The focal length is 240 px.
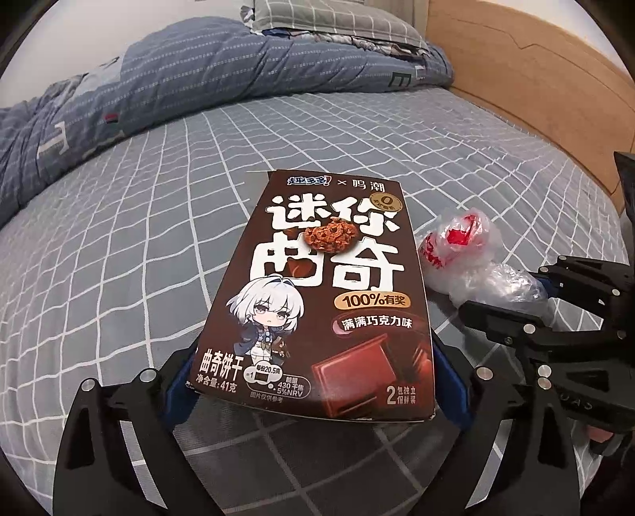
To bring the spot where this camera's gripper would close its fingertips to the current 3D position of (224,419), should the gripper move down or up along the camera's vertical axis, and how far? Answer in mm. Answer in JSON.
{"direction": "down", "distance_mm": 45}

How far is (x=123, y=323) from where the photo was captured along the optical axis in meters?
0.129

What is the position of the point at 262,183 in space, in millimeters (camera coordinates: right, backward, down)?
(-38, -167, -56)

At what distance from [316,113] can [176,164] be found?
0.980 feet

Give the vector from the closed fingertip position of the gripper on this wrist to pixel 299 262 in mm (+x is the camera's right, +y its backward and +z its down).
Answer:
(-6, 23, -34)

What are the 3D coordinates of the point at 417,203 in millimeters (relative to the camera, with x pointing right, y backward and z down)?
(97, -213, -54)

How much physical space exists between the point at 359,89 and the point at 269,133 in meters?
0.478

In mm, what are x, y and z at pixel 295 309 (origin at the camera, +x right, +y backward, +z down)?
(-7, -92, 18)

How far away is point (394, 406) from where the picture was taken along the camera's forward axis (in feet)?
0.219

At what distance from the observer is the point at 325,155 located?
0.945 feet

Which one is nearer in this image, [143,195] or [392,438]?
[392,438]

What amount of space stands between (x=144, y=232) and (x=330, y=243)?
7.54 inches

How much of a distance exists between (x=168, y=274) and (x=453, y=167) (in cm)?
35.6

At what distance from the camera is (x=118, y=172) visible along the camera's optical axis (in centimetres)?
30.5

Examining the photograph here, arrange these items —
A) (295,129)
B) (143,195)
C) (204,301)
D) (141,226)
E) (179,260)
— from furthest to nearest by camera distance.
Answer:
(295,129)
(143,195)
(141,226)
(179,260)
(204,301)

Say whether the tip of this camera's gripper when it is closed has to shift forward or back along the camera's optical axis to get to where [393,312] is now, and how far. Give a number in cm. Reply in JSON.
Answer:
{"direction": "back", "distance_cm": 3.9}

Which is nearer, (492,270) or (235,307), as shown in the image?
(235,307)

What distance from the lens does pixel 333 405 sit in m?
0.068

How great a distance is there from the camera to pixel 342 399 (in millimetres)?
69

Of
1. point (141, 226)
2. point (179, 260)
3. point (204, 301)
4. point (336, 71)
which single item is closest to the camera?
point (204, 301)

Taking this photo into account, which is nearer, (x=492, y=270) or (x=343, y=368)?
(x=343, y=368)

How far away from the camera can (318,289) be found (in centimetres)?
9.8

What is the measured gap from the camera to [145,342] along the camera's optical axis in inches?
4.79

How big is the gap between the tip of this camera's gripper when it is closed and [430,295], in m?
0.080

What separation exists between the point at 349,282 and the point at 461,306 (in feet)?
0.255

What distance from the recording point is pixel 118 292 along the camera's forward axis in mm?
146

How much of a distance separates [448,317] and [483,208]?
0.520ft
